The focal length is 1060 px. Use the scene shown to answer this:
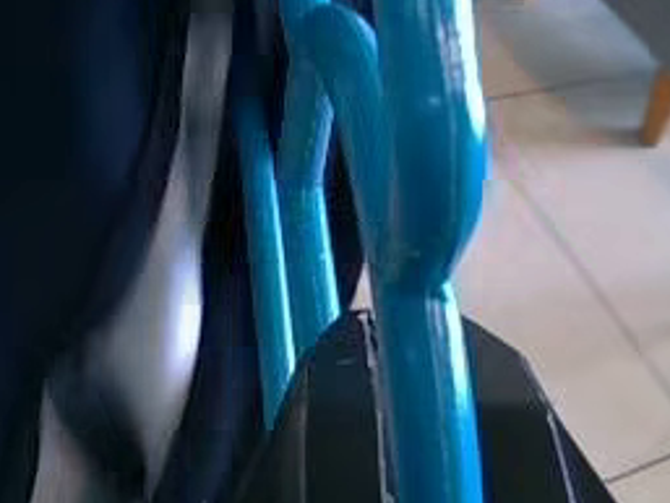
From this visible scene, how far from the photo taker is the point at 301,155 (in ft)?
0.42

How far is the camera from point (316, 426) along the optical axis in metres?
0.08

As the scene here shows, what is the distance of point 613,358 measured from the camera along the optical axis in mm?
1104

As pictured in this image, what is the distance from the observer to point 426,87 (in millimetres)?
66

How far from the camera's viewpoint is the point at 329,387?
81 millimetres

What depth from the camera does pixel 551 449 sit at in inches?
3.20

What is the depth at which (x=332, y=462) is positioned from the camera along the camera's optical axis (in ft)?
0.25

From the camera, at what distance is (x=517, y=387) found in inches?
3.40

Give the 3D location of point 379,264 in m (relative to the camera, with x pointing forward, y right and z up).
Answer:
(0.073, 0.003, -0.001)

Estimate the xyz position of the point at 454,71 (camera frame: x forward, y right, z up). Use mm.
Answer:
(67, 8, 11)

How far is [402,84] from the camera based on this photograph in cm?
6.7
